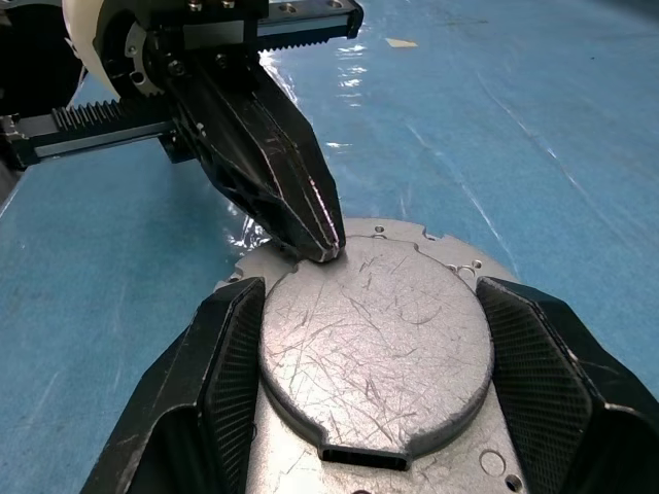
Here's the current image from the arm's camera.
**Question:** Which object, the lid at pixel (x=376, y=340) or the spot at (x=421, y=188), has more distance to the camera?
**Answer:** spot at (x=421, y=188)

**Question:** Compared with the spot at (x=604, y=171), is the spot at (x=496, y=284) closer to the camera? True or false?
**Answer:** True

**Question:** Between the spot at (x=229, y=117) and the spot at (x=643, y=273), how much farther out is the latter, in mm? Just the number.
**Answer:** 52

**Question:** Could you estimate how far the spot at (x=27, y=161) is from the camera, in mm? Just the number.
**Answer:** 118

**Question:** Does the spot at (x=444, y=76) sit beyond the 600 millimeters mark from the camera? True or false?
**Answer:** False

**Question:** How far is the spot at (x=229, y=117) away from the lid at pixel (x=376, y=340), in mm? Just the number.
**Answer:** 71

